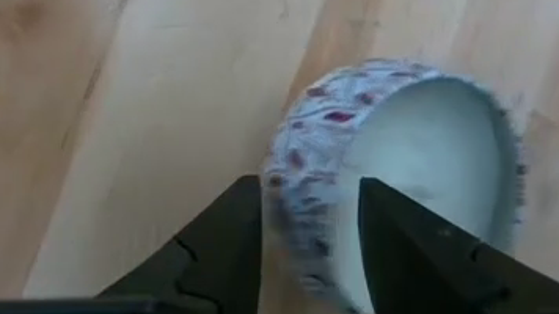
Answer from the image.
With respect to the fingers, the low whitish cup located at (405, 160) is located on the right.
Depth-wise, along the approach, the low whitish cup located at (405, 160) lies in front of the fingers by 1.9 cm.
